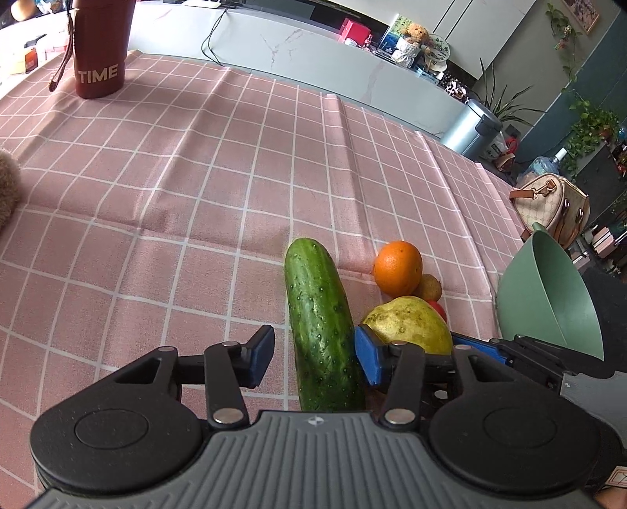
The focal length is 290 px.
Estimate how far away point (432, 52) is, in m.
1.319
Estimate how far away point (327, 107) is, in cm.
38.6
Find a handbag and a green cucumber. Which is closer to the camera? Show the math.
Handbag: at (553, 207), depth ≈ 39.6 cm
Green cucumber: at (321, 325), depth ≈ 15.4 cm
Comparison: 15.4 < 39.6
Closer: green cucumber
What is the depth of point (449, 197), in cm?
37.5
